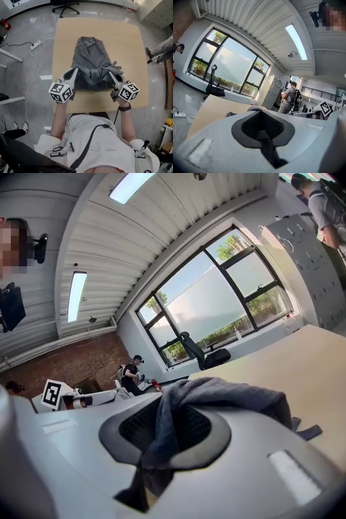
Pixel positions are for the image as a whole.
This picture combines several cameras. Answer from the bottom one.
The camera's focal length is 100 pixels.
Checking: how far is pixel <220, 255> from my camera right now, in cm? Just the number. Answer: 158.1
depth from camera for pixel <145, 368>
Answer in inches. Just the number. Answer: 131.0
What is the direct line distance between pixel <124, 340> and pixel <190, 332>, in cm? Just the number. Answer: 235.1
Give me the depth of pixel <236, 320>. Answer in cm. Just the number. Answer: 196.1
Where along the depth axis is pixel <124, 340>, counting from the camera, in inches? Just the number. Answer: 134.8
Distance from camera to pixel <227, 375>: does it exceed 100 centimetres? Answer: No.
